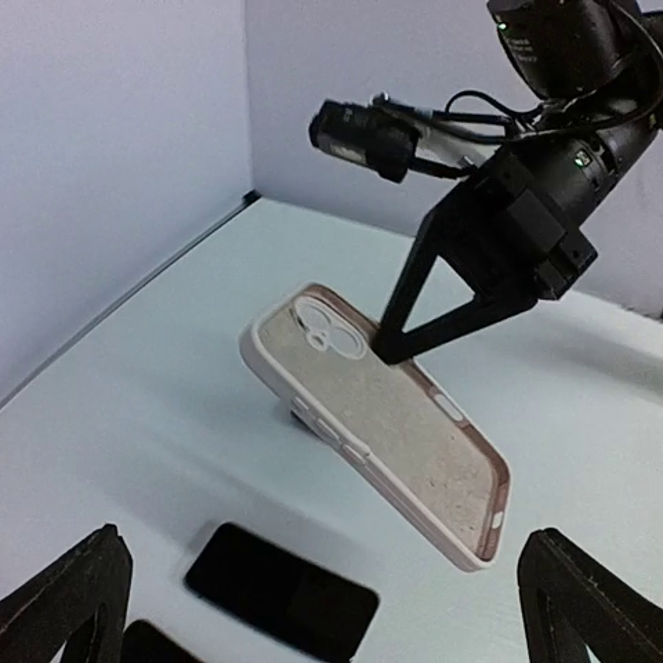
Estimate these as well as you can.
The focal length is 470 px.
I'm trying to aim at the phone at column 321, row 613 — tell me the sideways and up/down shift.
Answer:
left by 0.005 m and down by 0.243 m
find the forward offset of the phone at column 321, row 613 from the fingertips along the gripper's pointing direction
Answer:
0.125 m
